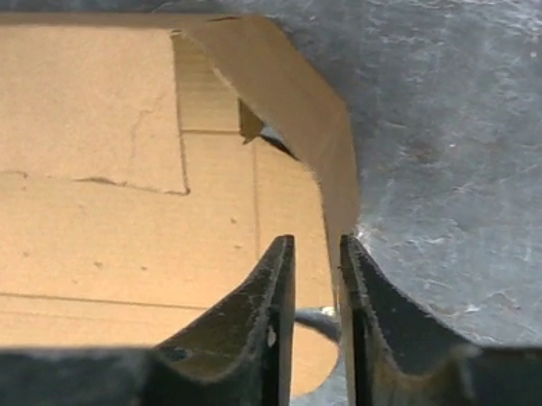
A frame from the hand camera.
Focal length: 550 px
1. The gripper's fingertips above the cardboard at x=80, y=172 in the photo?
No.
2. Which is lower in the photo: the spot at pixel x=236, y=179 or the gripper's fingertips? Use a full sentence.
In the photo, the gripper's fingertips appear lower than the spot at pixel x=236, y=179.
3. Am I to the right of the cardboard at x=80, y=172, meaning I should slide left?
Yes
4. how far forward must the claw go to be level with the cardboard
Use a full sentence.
Counting only the direction the gripper points, the cardboard is ahead of the jaw tips by 3.0 centimeters.
